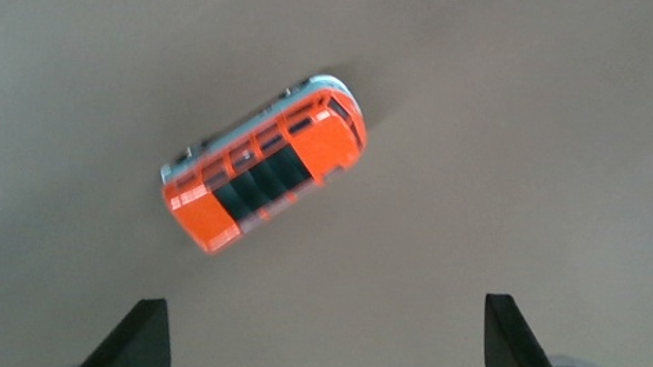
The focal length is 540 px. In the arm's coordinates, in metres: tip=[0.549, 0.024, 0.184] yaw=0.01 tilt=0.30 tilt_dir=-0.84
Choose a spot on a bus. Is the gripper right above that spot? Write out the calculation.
Bus: pixel (264, 178)
Spot straight below the gripper: (293, 144)
Error right in the picture ≈ -0.017 m
Error up in the picture ≈ -0.018 m
Picture right, in the arm's axes = (cos(yaw), sin(yaw)) = (cos(0.01), sin(0.01)) = (1.000, 0.010)
Picture up, in the arm's axes = (-sin(yaw), cos(yaw)) = (-0.010, 1.000)
Move = error right * picture right + error up * picture up = -0.017 * (1.000, 0.010) + (-0.018) * (-0.010, 1.000) = (-0.017, -0.018) m
Goal = tip + move = (0.549, 0.024) + (-0.017, -0.018) = (0.532, 0.006) m
Length of the move = sqrt((-0.017)^2 + (-0.018)^2) = 0.025 m
Lined up (within 0.02 m)? 0.025 >= 0.02, so no
